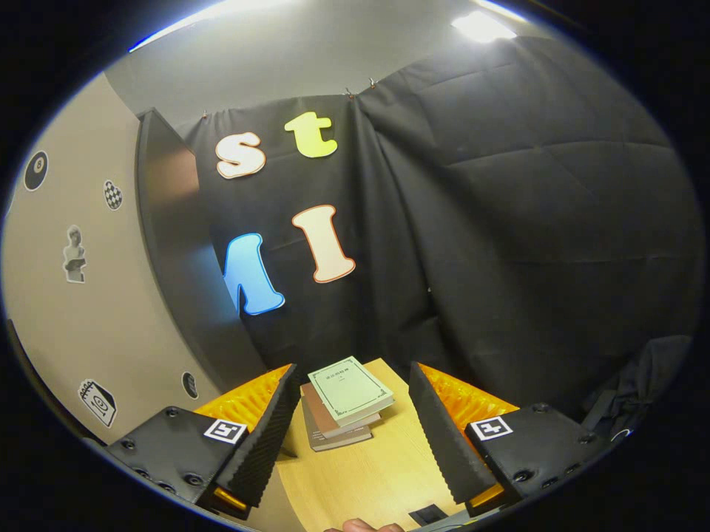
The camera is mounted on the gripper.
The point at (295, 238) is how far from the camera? 82.4 cm.
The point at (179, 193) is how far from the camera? 36.3 cm.
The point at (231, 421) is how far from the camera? 7.0 cm.
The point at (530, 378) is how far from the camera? 54.6 cm.
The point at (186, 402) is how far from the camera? 20.1 cm.
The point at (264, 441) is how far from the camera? 6.5 cm.
